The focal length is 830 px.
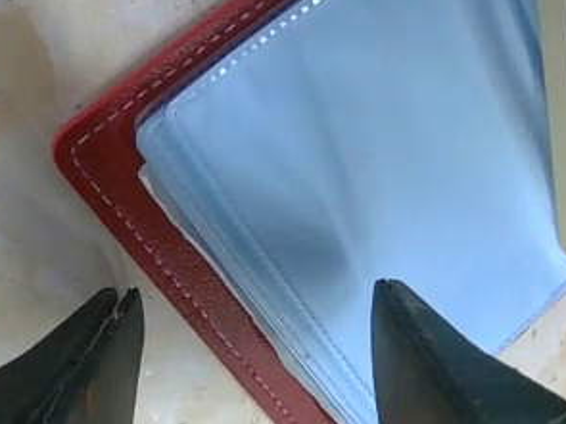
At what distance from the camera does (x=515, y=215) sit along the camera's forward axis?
170 millimetres

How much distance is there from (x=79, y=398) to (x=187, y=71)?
0.199ft

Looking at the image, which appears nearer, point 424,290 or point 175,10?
point 175,10

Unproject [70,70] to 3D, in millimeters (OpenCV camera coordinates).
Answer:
(-34, -23, 131)

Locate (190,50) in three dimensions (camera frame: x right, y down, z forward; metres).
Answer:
(-0.015, -0.027, 0.136)

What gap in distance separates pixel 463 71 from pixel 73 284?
0.264 feet

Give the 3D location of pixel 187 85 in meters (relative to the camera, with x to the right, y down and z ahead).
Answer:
(-0.016, -0.021, 0.136)

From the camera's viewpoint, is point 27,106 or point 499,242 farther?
point 499,242

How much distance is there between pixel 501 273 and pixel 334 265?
1.61 inches

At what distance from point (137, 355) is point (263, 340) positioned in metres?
0.03

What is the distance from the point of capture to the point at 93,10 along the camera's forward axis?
0.13 meters

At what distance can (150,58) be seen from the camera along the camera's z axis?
0.445ft

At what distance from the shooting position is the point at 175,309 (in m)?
0.16

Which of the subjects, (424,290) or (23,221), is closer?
(23,221)

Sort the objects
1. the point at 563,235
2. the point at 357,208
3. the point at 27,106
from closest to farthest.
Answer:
the point at 27,106
the point at 357,208
the point at 563,235

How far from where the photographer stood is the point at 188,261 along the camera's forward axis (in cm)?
15.0

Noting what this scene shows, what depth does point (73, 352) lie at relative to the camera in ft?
0.35

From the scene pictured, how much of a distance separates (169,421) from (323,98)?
0.240ft

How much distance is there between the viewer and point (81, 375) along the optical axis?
3.90 inches

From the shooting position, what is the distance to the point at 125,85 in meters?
0.14

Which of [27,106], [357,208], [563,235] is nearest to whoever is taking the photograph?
[27,106]

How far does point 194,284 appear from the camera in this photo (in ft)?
0.50

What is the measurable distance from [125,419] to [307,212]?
48 mm
